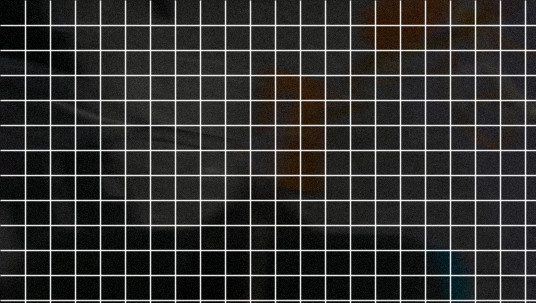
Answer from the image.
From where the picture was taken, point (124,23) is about 42 cm away.
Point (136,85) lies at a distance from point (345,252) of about 45 cm.
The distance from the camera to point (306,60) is 55 cm.
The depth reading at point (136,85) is 41 cm.
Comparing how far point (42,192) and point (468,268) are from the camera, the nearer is point (42,192).
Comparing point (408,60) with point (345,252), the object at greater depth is point (408,60).
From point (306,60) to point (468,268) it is 58 cm.
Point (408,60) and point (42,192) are 75 cm apart.
